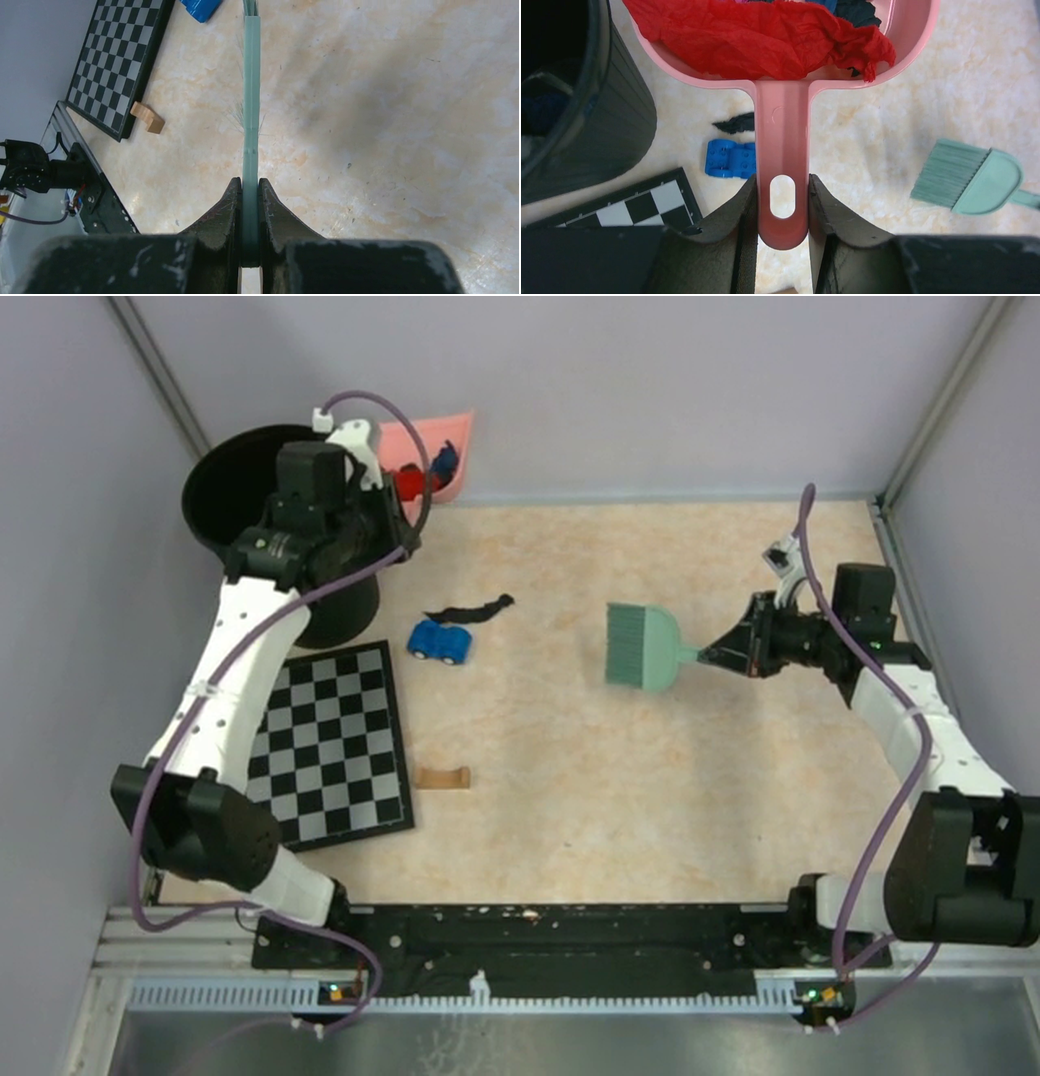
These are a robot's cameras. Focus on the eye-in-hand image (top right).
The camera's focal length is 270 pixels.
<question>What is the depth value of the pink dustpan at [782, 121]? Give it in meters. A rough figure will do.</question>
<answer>The z-distance from the camera to the pink dustpan at [782, 121] is 0.12 m.</answer>
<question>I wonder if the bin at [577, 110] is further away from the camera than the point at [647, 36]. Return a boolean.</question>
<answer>True</answer>
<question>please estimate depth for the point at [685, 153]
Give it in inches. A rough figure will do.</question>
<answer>The camera sees the point at [685, 153] at a depth of 16 in.</answer>
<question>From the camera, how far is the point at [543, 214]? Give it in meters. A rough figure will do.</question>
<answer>The point at [543, 214] appears at a camera distance of 0.34 m.</answer>
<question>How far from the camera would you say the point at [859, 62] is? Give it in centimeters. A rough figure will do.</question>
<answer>From where the picture was taken, the point at [859, 62] is about 12 cm away.</answer>
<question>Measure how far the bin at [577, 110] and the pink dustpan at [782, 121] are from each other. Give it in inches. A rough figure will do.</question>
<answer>Taking depth into account, the bin at [577, 110] and the pink dustpan at [782, 121] are 4 in apart.</answer>
